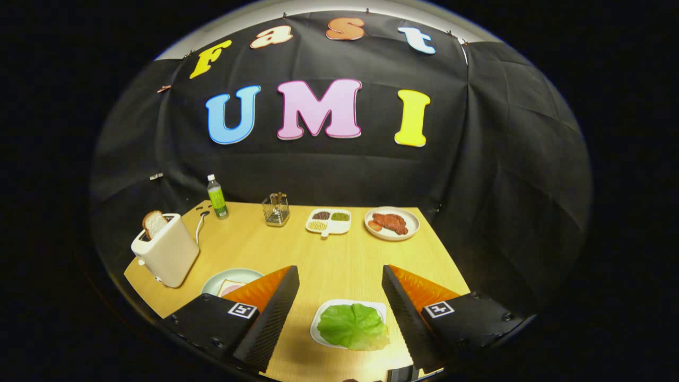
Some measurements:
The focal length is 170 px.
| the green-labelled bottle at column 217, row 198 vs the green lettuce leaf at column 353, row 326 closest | the green lettuce leaf |
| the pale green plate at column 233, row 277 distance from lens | 33 centimeters |
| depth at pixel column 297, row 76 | 56 centimeters |
